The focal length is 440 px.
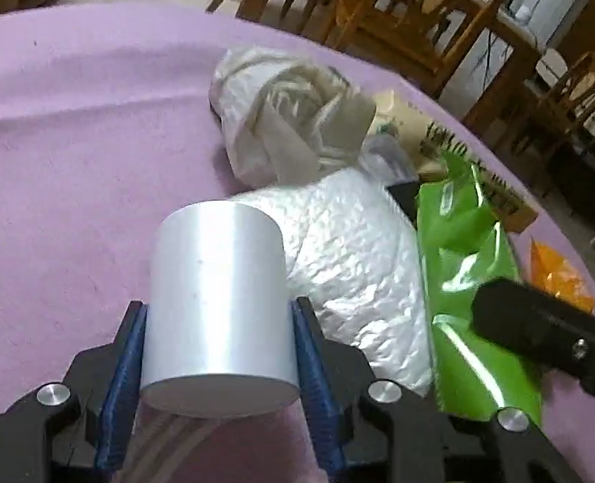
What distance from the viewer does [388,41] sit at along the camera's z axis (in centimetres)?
143.8

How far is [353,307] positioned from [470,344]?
0.135 ft

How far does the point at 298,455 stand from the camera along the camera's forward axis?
0.124m

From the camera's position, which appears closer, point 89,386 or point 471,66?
point 89,386

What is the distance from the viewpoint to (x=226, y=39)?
26.5 cm

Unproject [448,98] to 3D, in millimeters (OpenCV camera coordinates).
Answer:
(1054, -939, 2753)

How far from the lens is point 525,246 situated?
0.284 metres

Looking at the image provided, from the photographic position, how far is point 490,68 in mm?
2837

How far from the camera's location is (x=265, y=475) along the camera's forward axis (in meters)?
0.115

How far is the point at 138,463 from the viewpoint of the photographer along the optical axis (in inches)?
4.03

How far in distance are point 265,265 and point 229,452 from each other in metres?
0.055

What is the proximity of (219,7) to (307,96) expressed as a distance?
2233 millimetres

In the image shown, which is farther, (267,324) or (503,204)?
(503,204)

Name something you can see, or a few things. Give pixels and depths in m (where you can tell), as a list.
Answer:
- white cylinder [218,298]: 0.101 m
- green packet [465,271]

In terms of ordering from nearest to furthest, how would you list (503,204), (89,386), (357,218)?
1. (89,386)
2. (357,218)
3. (503,204)

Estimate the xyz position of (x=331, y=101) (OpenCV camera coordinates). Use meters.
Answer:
(0.017, -0.062, 0.190)

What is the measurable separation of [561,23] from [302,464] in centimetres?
405.9

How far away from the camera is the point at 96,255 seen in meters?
0.137
